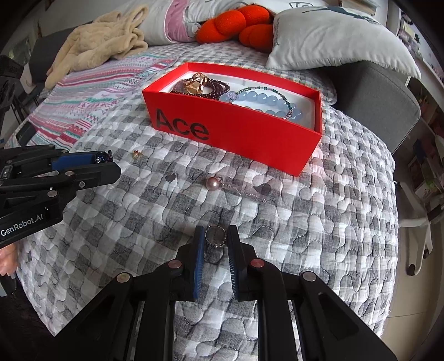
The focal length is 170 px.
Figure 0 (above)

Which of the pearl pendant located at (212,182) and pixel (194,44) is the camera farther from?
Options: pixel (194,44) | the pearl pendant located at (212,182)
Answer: pixel (194,44)
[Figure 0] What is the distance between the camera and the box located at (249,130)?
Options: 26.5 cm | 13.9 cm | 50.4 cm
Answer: 13.9 cm
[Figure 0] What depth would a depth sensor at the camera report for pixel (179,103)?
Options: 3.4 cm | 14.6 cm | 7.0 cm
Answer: 14.6 cm
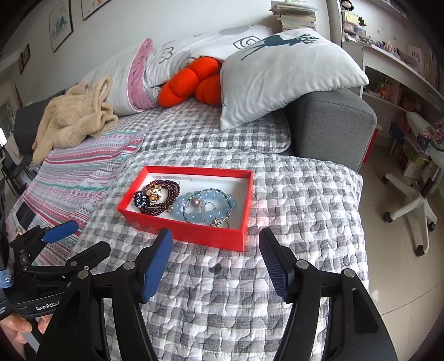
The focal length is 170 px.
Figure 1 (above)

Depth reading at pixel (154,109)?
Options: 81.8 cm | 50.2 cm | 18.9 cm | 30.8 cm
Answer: 81.8 cm
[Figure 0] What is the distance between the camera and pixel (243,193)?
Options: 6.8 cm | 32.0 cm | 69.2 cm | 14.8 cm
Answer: 14.8 cm
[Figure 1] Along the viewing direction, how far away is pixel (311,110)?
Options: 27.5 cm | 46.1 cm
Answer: 27.5 cm
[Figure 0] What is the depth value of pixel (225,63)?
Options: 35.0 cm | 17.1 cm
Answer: 35.0 cm
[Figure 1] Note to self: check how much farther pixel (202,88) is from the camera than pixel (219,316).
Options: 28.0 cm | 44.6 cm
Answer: 44.6 cm
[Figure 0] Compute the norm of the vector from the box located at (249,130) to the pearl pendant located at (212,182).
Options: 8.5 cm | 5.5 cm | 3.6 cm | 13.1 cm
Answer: 5.5 cm
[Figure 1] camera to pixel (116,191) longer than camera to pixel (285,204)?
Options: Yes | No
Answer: Yes
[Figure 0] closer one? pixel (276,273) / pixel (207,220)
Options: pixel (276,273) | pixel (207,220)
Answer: pixel (276,273)
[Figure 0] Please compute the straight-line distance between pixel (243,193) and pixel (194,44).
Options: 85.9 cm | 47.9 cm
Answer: 85.9 cm
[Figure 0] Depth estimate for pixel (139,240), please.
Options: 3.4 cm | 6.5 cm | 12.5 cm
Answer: 12.5 cm
